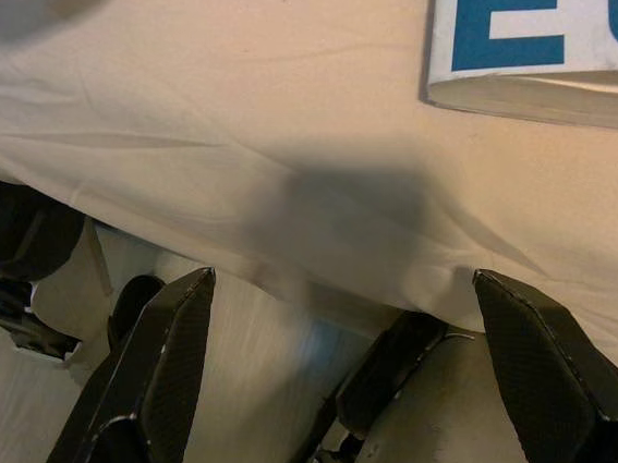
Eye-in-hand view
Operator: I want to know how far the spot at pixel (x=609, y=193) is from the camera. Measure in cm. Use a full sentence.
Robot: The distance from the camera to the spot at pixel (x=609, y=193) is 11.4 centimeters.
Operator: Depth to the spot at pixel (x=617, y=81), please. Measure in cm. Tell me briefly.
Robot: The depth of the spot at pixel (x=617, y=81) is 10.4 centimeters.
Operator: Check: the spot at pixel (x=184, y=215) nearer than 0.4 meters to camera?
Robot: Yes
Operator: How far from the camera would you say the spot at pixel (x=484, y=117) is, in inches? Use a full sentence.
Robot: Seen from the camera, the spot at pixel (x=484, y=117) lies at a depth of 4.8 inches.
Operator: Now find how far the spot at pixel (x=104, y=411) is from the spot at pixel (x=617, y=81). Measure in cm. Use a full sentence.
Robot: The spot at pixel (x=617, y=81) and the spot at pixel (x=104, y=411) sit about 12.7 centimeters from each other.
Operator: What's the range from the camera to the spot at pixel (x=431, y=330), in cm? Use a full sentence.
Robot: The range from the camera to the spot at pixel (x=431, y=330) is 21.6 centimeters.
